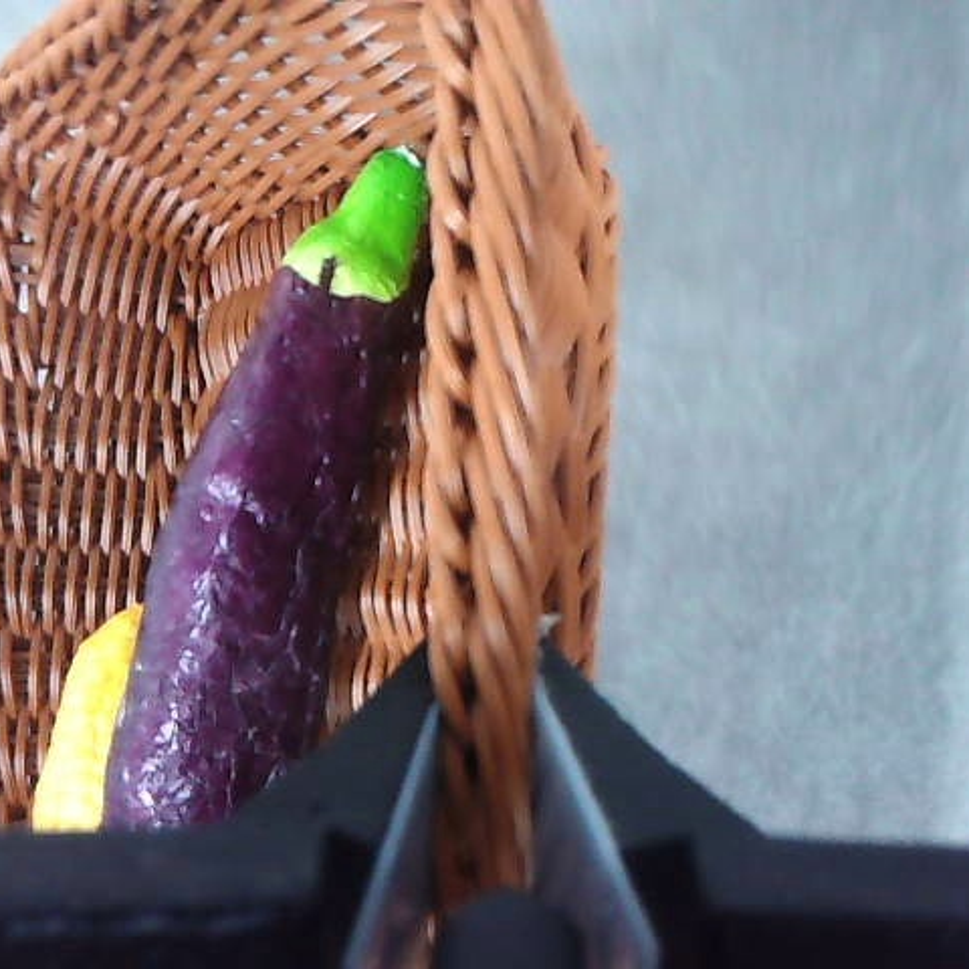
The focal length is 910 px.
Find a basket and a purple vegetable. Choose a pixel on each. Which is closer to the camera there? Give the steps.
Basket: pixel (150, 146), depth ~ 23.8 cm
Purple vegetable: pixel (227, 685), depth ~ 18.1 cm
Comparison: 18.1 < 23.8
Closer to the camera: purple vegetable
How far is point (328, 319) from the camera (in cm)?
20.3
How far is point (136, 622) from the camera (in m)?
0.229
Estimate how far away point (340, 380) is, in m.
0.203
